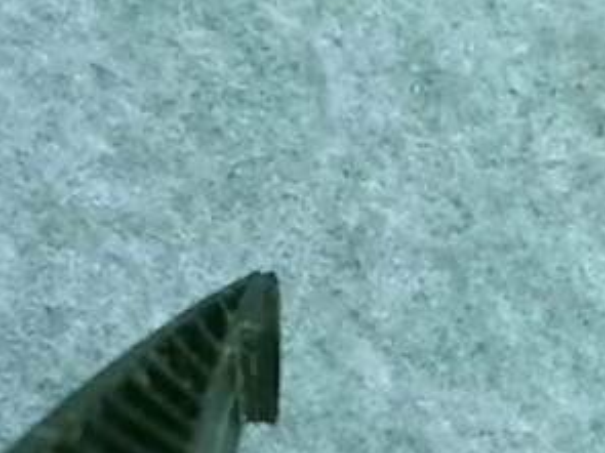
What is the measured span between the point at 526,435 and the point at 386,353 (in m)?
0.032

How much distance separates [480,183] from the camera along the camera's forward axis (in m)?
0.173

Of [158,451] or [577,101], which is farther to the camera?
[577,101]

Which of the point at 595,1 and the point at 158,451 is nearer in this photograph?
the point at 158,451

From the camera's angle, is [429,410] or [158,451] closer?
[158,451]

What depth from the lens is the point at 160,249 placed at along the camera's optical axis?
0.550 ft

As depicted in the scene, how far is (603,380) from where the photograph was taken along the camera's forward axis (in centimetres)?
18.1

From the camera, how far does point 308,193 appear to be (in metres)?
0.169

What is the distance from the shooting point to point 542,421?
181 mm

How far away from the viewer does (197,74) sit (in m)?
0.164

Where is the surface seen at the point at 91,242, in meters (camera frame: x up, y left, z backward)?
(-0.003, 0.037, -0.166)

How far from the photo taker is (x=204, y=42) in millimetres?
163

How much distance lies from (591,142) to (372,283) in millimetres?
50

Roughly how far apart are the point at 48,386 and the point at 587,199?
105 mm

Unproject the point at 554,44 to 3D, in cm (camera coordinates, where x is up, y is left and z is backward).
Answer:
(3.4, -4.8, -17.0)

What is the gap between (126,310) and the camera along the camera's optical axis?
6.64 inches

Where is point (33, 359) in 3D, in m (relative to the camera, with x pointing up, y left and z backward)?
(-0.023, 0.047, -0.168)

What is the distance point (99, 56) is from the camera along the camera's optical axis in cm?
16.1

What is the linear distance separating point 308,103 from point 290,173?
13 millimetres

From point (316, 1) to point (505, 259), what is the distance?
2.37 inches
